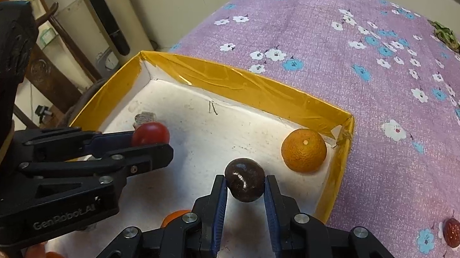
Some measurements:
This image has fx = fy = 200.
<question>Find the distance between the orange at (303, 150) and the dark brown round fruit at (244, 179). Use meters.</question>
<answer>0.044 m.</answer>
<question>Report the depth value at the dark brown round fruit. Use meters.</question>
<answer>0.110 m.</answer>
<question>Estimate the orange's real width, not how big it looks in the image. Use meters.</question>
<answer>0.032 m.</answer>
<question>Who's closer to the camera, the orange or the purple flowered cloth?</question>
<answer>The orange.</answer>
